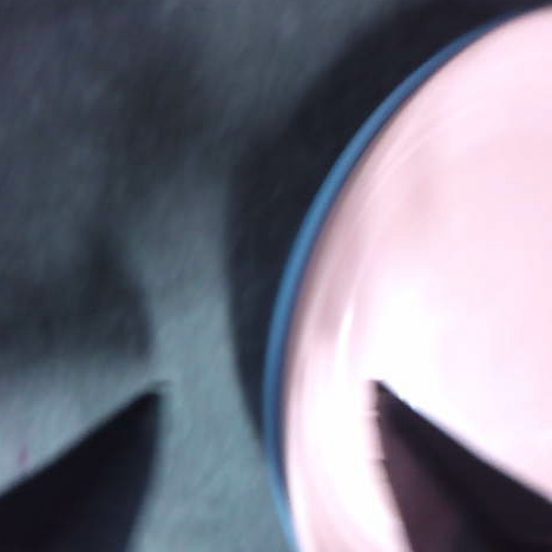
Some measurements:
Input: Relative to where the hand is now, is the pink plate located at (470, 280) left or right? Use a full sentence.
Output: Aligning the TCP with the pink plate requires a shift to the right.
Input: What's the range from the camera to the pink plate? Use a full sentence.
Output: The pink plate lies at roughly 0.169 m from the camera.
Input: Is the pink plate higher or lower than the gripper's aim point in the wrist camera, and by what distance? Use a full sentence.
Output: To bring the jaws onto the pink plate vertically in the wrist view, the gripper should travel 0.009 m up.
